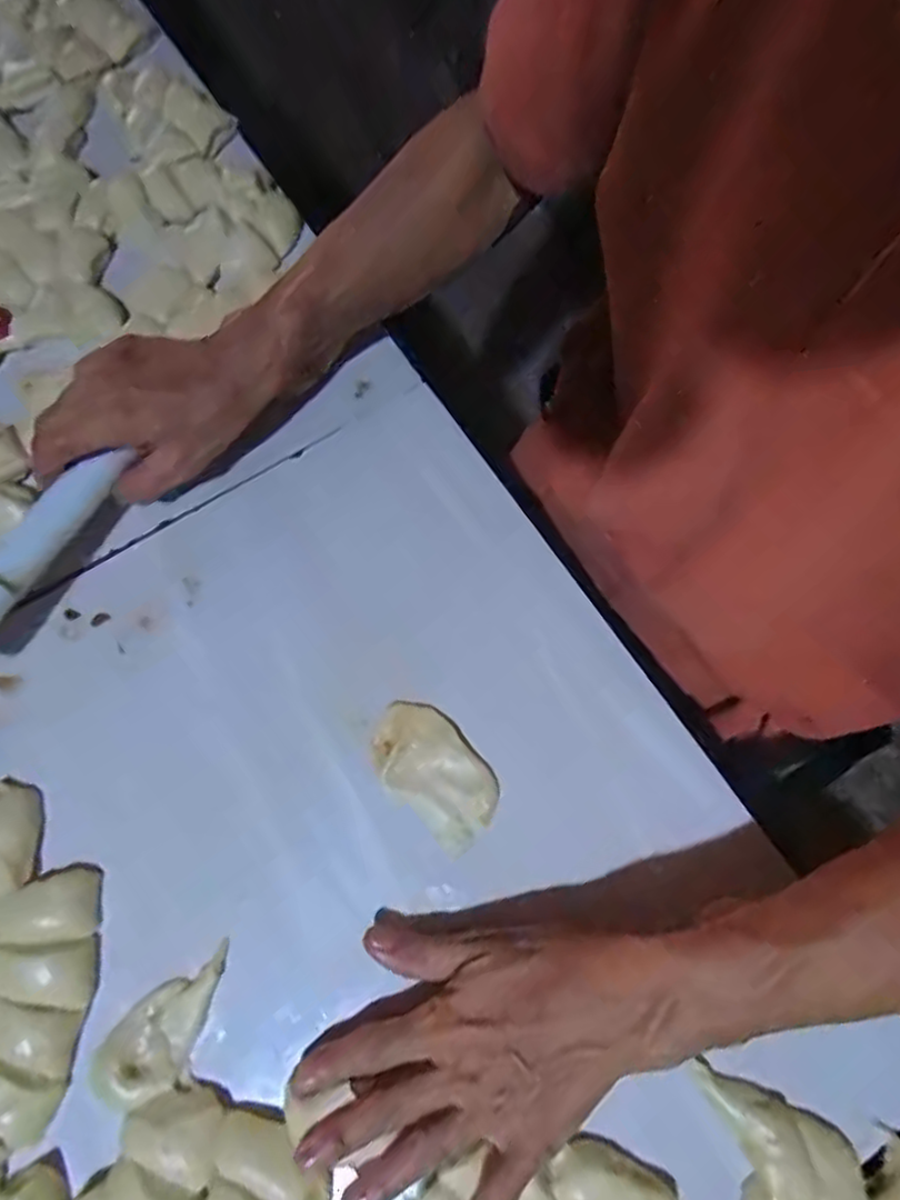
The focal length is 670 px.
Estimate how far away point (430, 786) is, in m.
0.377
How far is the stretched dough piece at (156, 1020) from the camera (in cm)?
34.4
